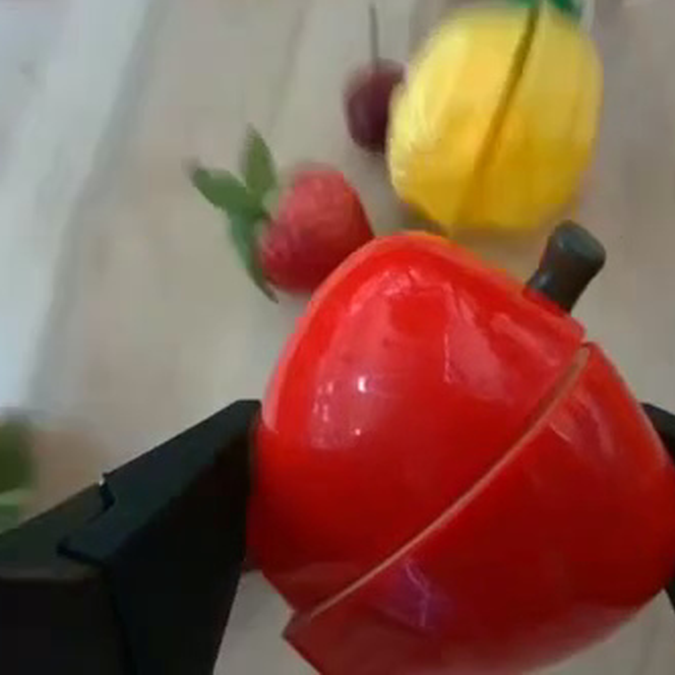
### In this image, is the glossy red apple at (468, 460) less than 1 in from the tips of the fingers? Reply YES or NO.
NO

